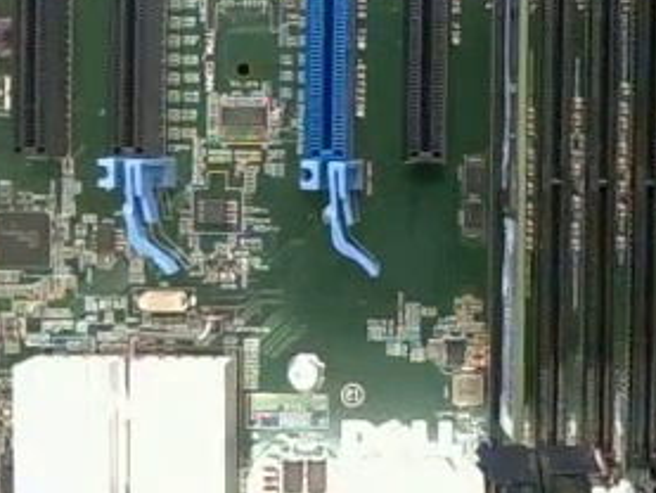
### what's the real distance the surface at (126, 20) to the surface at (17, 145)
1.4 inches

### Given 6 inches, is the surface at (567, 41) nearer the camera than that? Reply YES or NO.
NO

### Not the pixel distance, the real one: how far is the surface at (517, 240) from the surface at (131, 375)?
3.4 inches

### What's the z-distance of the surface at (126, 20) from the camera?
8.1 inches

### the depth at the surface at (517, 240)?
7.9 inches

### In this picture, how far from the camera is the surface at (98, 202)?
8.5 inches

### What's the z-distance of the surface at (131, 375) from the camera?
8.2 inches

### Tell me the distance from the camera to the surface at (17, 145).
8.1 inches

